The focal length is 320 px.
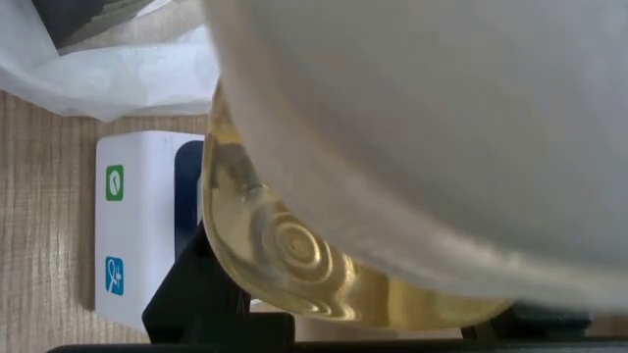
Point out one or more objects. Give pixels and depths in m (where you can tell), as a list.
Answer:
- bottle (294, 245)
- scanner (132, 235): 0.147 m

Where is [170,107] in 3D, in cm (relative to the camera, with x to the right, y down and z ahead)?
(-6.9, -3.3, 15.3)

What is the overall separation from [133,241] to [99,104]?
63mm

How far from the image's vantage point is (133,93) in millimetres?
131

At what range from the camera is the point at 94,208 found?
0.17 meters

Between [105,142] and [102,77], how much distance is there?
0.05 metres

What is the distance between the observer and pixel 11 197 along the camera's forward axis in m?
0.14

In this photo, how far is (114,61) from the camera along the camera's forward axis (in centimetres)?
12.4

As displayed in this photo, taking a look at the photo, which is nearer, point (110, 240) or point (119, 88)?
point (119, 88)

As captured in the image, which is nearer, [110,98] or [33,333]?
[110,98]

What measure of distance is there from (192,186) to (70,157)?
0.226ft

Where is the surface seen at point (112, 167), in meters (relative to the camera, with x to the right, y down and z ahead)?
(-0.100, -0.004, 0.157)

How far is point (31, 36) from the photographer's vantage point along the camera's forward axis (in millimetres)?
103

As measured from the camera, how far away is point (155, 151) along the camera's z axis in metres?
0.14

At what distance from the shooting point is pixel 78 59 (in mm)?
114

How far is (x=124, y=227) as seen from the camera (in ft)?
0.49

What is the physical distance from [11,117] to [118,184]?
0.06 m
